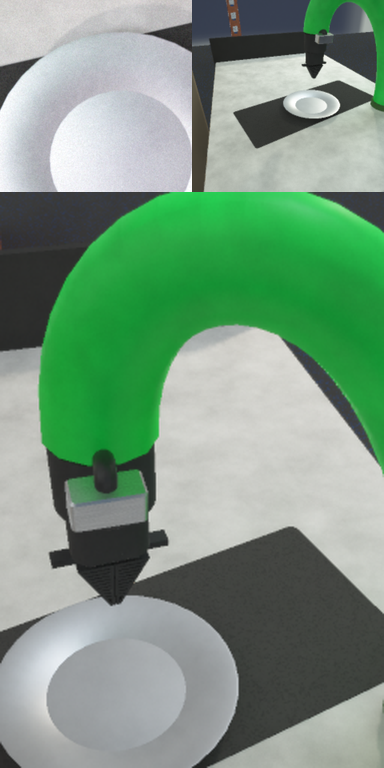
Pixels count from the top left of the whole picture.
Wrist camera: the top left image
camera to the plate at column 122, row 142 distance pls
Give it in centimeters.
24.2 centimeters

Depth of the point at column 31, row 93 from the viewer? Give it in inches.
9.4 inches

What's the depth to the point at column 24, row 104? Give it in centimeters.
23.9 centimeters

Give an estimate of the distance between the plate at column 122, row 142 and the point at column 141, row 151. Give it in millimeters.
18 millimeters

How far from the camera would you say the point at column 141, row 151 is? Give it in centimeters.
24.1 centimeters

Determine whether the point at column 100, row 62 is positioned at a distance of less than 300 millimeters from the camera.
Yep

